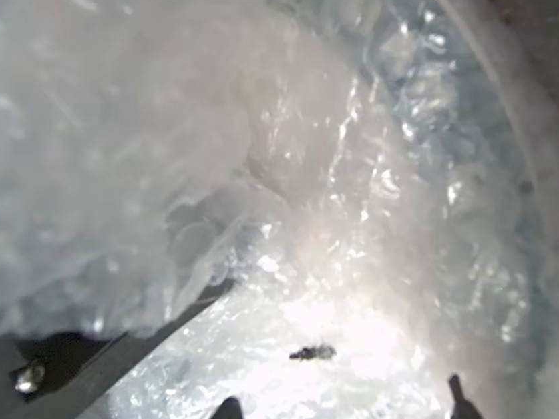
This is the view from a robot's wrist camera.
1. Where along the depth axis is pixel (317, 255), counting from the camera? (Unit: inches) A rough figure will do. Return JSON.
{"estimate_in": 5}
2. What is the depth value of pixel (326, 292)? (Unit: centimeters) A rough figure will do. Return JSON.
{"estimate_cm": 13}
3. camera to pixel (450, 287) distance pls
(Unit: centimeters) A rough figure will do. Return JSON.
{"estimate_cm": 11}
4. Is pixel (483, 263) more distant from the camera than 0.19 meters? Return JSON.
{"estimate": false}
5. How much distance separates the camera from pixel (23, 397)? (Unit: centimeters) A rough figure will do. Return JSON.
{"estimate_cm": 12}
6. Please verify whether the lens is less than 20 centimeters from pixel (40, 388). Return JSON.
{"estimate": true}
